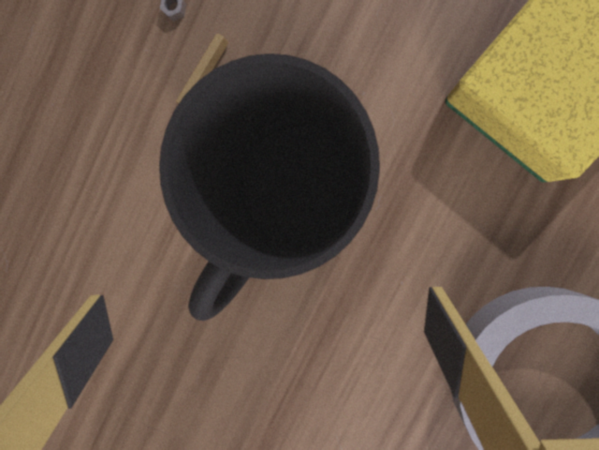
### Which of the mug at (266, 172) or the sponge at (539, 89) is the shorter distance from the camera?
The sponge.

### Judging from the image, how far is the sponge at (539, 89) from the mug at (266, 172)? Give it in m. Round it.
Around 0.15 metres.

### Give the depth of the spot at (504, 331) relative to the camera. Give it in m. Round it.
Around 0.22 metres.

